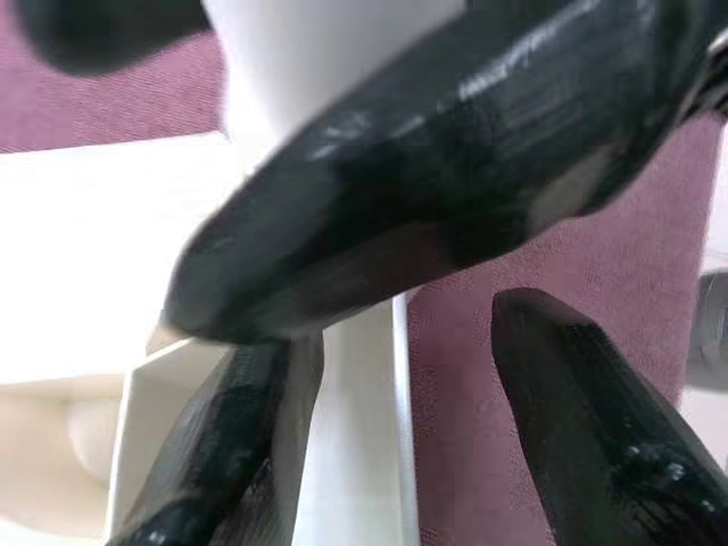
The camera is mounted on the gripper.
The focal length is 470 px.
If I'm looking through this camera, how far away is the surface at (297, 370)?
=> 7.4 cm
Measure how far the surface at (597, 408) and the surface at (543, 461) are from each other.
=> 1.8 cm
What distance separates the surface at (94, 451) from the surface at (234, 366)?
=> 14.4 cm
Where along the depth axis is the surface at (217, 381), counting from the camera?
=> 6.6 cm
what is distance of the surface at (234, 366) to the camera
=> 6.8 cm
